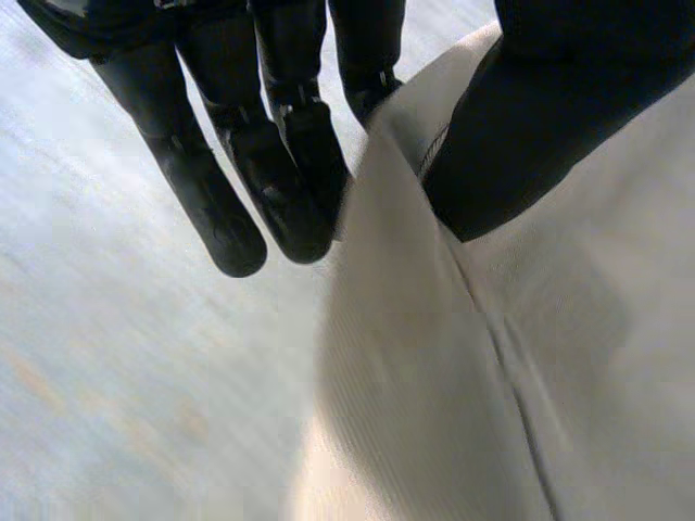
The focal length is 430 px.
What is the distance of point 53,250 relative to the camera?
586 mm

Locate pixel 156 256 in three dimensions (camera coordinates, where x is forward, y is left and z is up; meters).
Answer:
(0.585, 0.264, 0.010)

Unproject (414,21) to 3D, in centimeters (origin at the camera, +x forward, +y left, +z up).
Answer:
(74.2, -11.5, 42.7)

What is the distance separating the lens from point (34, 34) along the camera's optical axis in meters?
0.718

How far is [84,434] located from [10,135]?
47.3cm

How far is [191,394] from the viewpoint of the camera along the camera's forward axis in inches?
20.62

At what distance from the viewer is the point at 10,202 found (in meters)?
0.610

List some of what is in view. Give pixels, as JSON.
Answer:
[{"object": "cloth", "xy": [478, 370]}]

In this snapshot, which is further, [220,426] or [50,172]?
[50,172]

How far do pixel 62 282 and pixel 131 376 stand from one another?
168 mm

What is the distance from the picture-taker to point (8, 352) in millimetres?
538

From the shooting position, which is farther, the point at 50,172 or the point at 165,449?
the point at 50,172

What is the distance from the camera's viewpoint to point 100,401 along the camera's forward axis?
519mm

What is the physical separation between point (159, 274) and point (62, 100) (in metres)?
0.353

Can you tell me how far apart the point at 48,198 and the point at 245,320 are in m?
0.352

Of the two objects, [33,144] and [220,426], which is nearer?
[220,426]

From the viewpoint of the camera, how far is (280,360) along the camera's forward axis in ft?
1.771

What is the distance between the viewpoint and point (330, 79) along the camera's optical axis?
69.6cm
